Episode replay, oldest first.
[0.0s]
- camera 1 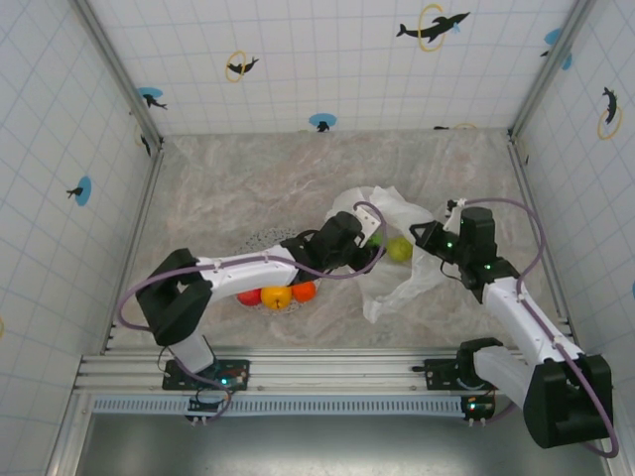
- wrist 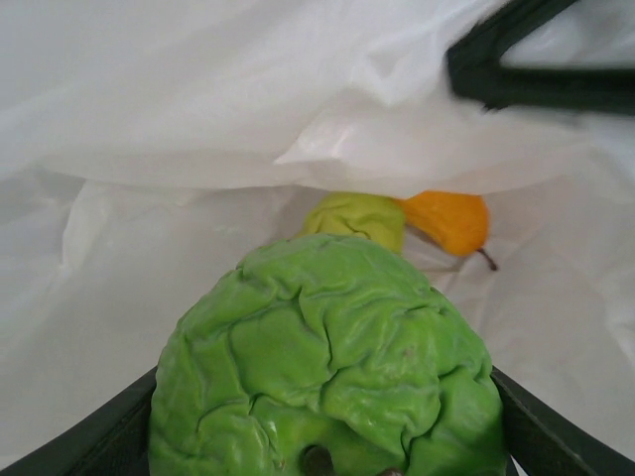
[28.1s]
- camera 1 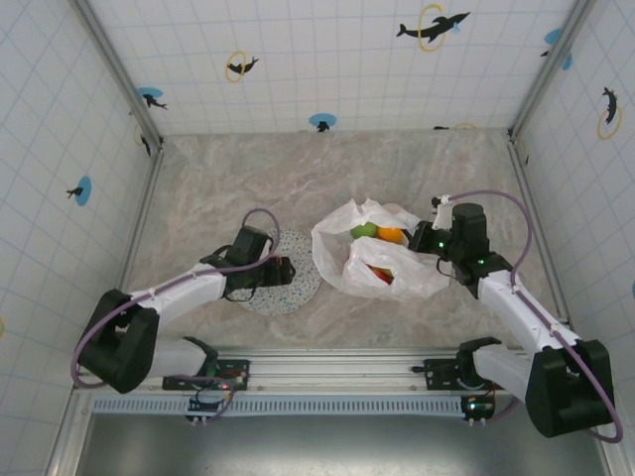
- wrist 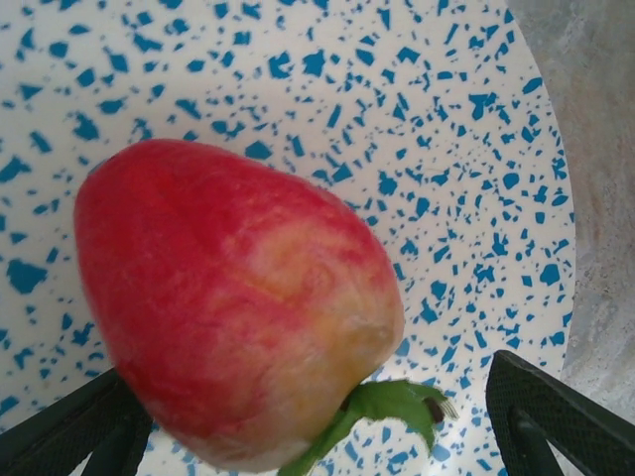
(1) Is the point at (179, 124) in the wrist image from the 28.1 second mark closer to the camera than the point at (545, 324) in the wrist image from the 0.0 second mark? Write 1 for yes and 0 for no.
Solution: 1
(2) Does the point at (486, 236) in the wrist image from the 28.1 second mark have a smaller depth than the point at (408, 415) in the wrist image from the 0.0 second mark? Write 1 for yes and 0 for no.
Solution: 0
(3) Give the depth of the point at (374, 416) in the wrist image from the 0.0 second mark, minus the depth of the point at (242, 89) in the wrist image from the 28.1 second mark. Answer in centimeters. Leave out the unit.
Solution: -4.2
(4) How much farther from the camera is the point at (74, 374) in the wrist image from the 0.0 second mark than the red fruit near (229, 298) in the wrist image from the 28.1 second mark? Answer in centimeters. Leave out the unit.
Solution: 13.7
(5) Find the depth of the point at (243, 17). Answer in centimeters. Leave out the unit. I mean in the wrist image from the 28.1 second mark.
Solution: 10.6
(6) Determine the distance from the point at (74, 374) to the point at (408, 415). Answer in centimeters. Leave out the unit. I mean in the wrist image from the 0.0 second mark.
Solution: 20.5
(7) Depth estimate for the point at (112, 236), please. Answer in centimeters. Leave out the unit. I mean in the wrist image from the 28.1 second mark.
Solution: 7.4
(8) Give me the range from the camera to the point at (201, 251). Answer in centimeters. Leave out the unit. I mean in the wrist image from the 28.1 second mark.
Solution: 7.0
